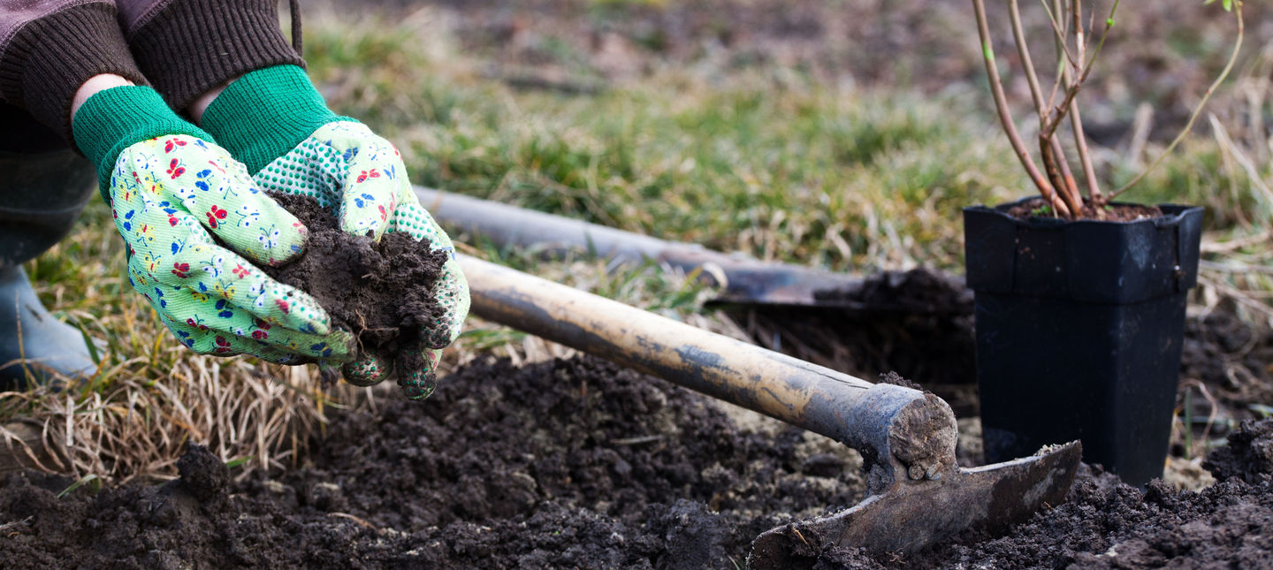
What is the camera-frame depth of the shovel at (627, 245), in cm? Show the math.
Edge pixels: (423, 207), (968, 302)
Physical span across the view ~ 37.5 cm
Apparent span = sqrt((968 - 423)**2 + (302 - 207)**2) = 553 px
Focal length ~ 3960 px
Distance from the camera = focal length * physical span / apparent span = 3960 * 37.5 / 553 = 268.5 cm
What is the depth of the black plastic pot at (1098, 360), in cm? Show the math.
Edge pixels: (1135, 219), (1135, 486)
Physical span across the view ~ 15.8 cm
Apparent span = 486 - 219 = 267 px
Distance from the camera = focal length * physical span / apparent span = 3960 * 15.8 / 267 = 234.3 cm
